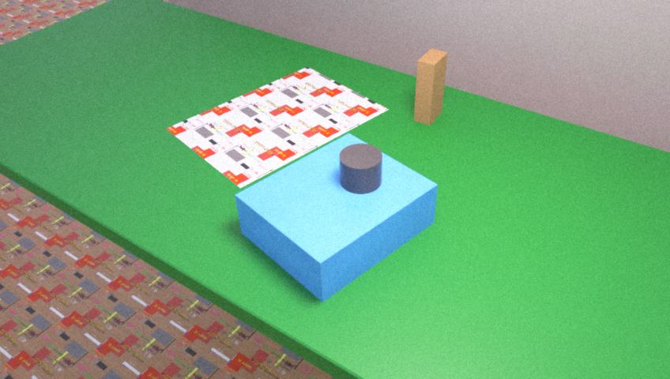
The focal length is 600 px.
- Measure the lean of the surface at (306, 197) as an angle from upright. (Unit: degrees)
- 90°.
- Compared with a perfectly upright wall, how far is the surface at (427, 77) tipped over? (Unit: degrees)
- 0°.
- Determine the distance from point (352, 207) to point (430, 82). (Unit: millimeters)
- 295 mm.
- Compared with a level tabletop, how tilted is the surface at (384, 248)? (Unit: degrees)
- 90°.
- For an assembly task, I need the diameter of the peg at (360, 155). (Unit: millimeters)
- 52 mm.
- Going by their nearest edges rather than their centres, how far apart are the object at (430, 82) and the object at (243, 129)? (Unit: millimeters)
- 52 mm.
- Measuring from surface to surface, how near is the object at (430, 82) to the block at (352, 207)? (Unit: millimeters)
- 162 mm.
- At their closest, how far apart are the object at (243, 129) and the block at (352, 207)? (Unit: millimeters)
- 75 mm.
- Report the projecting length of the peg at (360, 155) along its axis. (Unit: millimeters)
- 39 mm.
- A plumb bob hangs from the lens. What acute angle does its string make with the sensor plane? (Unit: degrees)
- 39°.
